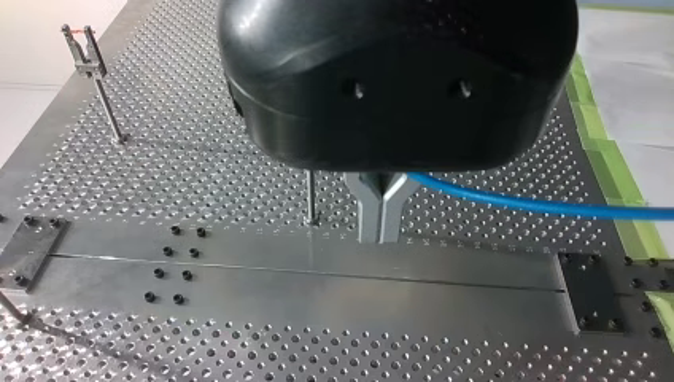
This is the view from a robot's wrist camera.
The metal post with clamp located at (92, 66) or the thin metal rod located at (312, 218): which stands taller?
metal post with clamp
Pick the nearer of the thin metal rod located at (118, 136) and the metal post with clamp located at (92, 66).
metal post with clamp
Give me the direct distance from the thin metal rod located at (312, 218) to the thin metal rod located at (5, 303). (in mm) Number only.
321
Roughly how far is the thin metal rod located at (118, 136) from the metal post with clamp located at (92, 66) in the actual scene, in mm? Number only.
117
